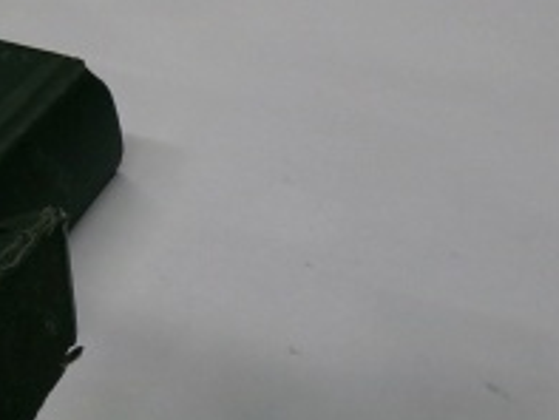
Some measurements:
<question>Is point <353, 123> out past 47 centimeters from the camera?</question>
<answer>no</answer>
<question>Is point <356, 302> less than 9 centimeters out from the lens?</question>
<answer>no</answer>
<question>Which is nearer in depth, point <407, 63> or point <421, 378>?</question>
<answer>point <421, 378></answer>
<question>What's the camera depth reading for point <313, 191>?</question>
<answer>approximately 18.1 centimeters</answer>
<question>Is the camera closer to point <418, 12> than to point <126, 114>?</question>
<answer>no</answer>
